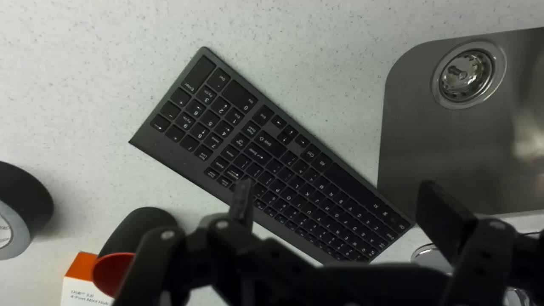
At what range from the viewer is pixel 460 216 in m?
0.125

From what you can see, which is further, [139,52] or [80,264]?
[80,264]

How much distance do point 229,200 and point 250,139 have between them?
90 millimetres

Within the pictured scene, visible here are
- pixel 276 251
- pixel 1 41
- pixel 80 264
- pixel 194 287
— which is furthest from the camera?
pixel 80 264

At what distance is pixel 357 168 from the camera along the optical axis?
1.294 ft

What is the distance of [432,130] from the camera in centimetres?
36.9

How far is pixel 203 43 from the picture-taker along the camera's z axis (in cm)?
30.7

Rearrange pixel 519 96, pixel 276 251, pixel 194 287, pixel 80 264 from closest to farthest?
1. pixel 276 251
2. pixel 194 287
3. pixel 519 96
4. pixel 80 264

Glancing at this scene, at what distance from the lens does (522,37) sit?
0.315 metres

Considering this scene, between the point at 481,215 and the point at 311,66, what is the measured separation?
328 millimetres

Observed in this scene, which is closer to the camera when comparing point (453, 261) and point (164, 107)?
point (453, 261)

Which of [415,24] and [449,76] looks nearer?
[415,24]

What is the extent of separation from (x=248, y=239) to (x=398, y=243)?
43.2 cm

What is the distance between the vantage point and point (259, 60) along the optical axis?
0.318 metres

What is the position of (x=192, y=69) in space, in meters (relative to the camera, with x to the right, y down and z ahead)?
(-0.081, -0.085, 0.312)

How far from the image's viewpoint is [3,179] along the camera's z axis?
35.5 centimetres

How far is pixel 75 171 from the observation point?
15.07 inches

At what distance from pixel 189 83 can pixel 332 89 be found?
0.496 feet

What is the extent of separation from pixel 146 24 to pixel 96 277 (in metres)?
0.286

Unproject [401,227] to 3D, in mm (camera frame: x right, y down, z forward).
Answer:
(180, 103, 441)

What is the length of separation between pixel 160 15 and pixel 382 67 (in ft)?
0.739

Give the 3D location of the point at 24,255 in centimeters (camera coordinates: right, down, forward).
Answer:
(-36.3, 14.7, 45.4)

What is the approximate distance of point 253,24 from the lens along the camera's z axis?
300 millimetres
